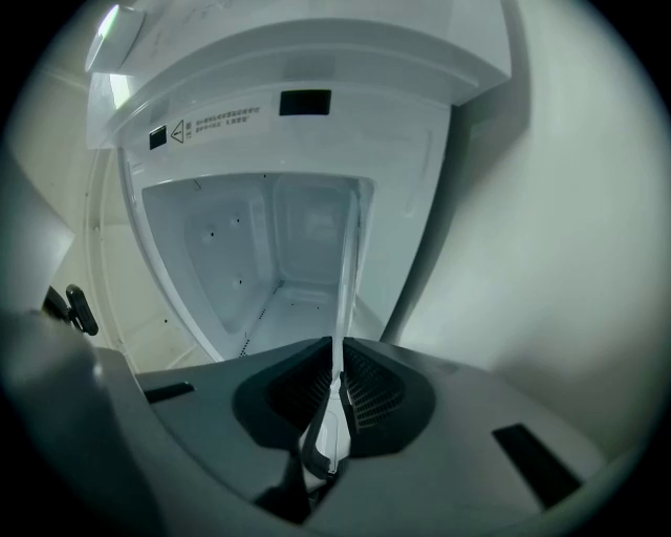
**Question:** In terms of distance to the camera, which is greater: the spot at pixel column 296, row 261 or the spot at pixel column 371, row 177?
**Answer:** spot at pixel column 296, row 261

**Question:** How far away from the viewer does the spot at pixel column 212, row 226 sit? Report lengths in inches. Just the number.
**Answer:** 7.2

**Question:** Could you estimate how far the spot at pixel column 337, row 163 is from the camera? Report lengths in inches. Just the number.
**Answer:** 2.4

